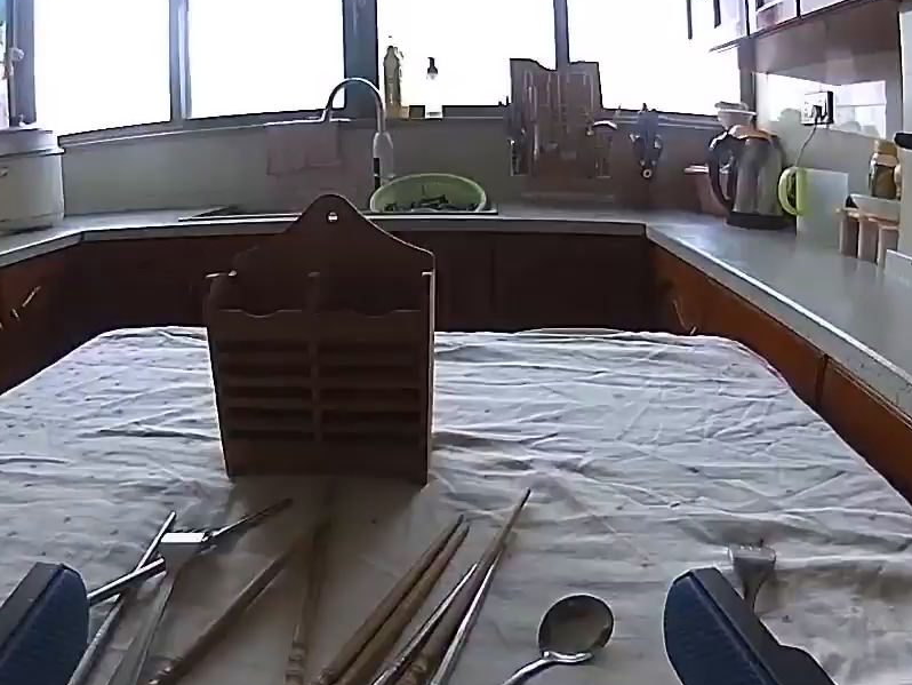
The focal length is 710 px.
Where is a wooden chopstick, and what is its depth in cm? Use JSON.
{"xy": [410, 590], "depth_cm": 34.5}
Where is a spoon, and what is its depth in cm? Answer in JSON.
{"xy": [575, 627], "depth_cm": 29.3}
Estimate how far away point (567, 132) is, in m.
1.826
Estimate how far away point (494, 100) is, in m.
2.152
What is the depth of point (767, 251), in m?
1.110
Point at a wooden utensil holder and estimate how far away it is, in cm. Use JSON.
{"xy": [321, 317], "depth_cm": 44.0}
